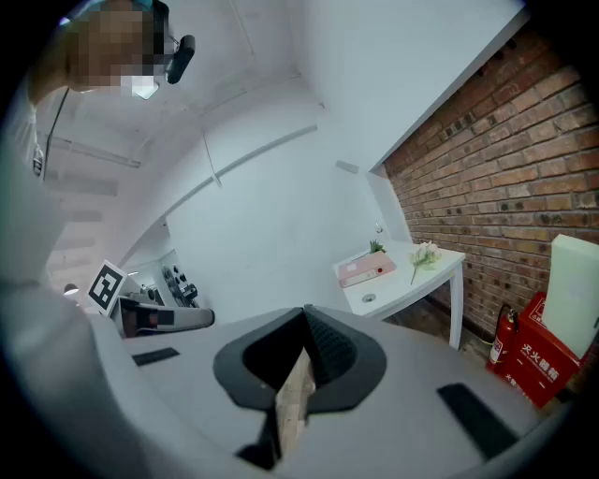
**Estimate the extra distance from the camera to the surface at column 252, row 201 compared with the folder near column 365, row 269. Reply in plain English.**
Something like 0.66 metres.

